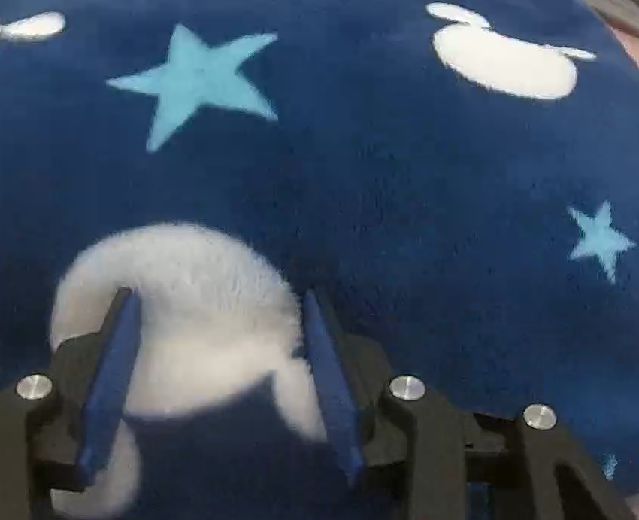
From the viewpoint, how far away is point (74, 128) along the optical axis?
0.117 m

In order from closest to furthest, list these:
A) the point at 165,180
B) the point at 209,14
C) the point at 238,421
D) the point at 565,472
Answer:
1. the point at 565,472
2. the point at 238,421
3. the point at 165,180
4. the point at 209,14

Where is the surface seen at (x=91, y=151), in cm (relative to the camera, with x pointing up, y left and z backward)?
(2.9, 6.3, -11.5)

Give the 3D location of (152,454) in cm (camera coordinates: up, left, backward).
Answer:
(-4.2, 3.3, -8.8)

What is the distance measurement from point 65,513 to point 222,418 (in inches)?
1.62

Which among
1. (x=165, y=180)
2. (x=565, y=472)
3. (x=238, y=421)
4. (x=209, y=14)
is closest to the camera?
(x=565, y=472)

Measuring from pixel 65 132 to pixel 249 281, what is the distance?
7.1 centimetres

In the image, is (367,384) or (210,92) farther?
(210,92)

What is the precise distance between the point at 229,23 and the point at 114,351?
123 mm

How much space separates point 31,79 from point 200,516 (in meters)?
0.143

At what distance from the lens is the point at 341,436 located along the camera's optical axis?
0.266ft

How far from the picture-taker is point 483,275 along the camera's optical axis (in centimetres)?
11.1

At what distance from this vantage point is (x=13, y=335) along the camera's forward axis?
0.093 meters

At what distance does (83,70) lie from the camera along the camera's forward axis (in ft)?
0.428

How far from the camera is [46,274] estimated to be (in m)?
0.099

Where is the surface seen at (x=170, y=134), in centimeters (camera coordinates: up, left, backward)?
(3.5, 4.2, -12.1)

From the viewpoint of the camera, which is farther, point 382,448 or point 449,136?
point 449,136

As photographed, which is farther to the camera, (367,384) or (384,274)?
(384,274)

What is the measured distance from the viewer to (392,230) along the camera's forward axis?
0.115 meters

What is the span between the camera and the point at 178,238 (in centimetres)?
10.7

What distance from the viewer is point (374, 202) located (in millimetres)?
118

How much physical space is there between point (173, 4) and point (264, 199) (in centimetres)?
10.4

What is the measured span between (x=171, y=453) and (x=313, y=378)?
0.034m
